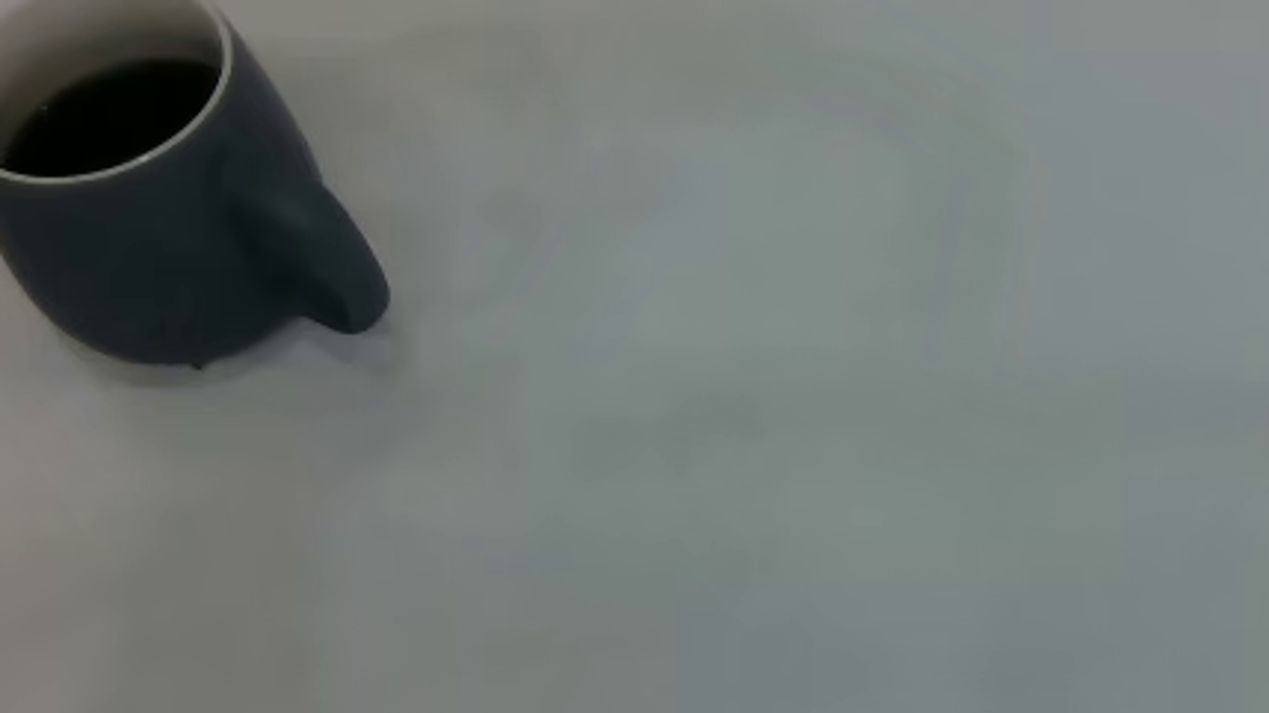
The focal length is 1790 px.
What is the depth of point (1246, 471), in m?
0.55
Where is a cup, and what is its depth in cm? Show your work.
Pixel: (140, 196)
Edge pixels: (12, 274), (289, 109)
Apparent size = √((289 - 12)² + (274 - 109)²) = 322 px
Real size ≈ 9.4 cm
Distance from the camera = focal length × real size / apparent size = 1790 × 9.4 / 322 = 52.3 cm
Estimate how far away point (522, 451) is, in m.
0.55
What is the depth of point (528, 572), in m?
0.53
